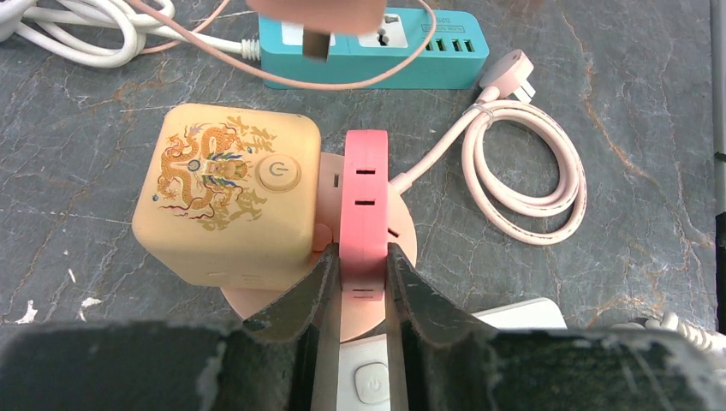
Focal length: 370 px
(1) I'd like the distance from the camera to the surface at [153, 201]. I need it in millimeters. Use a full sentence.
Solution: The distance from the camera to the surface at [153, 201] is 116 mm.
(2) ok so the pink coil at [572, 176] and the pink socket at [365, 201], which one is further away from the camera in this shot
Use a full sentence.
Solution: Checking the pink coil at [572, 176] against the pink socket at [365, 201], the farther from the camera turns out to be the pink coil.
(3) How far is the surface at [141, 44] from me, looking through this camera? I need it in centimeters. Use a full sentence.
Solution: From the viewpoint of this photo, the surface at [141, 44] is 23.7 cm away.
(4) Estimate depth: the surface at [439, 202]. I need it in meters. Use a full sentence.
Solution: The camera is separated from the surface at [439, 202] by 0.236 m.
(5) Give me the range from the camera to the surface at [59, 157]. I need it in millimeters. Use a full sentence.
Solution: The surface at [59, 157] is at a depth of 206 mm.
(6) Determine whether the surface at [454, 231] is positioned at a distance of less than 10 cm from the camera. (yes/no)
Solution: no
